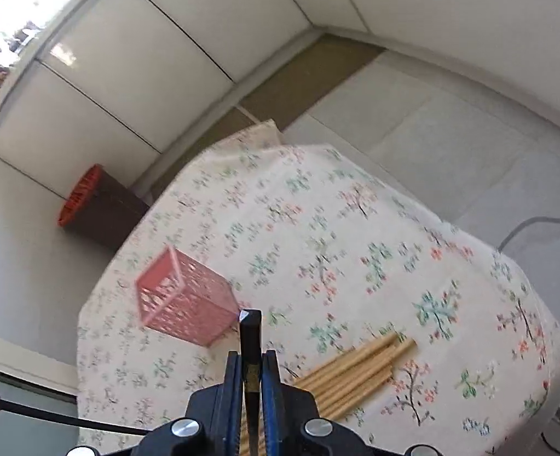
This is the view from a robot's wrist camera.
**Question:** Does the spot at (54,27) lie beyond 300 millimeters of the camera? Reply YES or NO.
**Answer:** YES

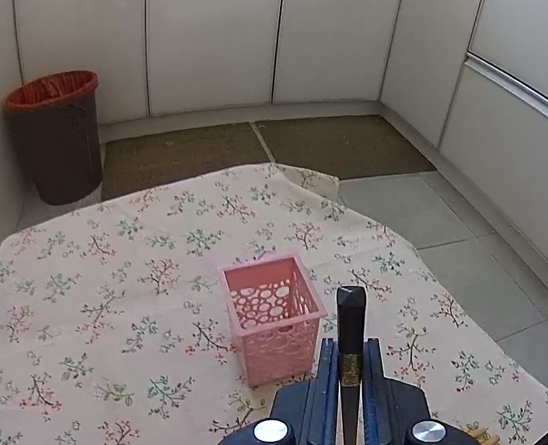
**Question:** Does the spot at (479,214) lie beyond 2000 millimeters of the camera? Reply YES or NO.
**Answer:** NO

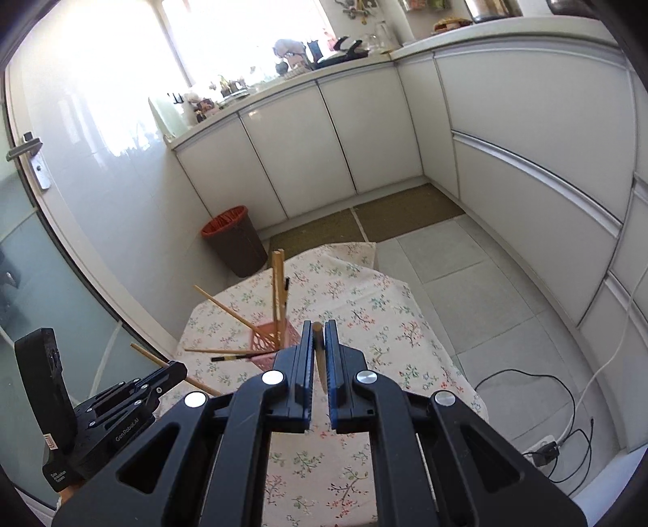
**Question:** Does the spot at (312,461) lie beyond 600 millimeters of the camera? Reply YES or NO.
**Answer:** NO

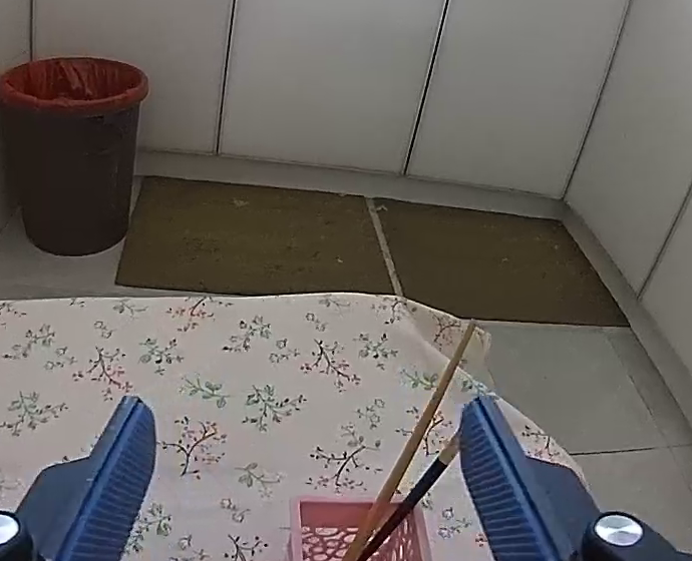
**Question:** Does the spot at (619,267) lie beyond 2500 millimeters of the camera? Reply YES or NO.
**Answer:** NO

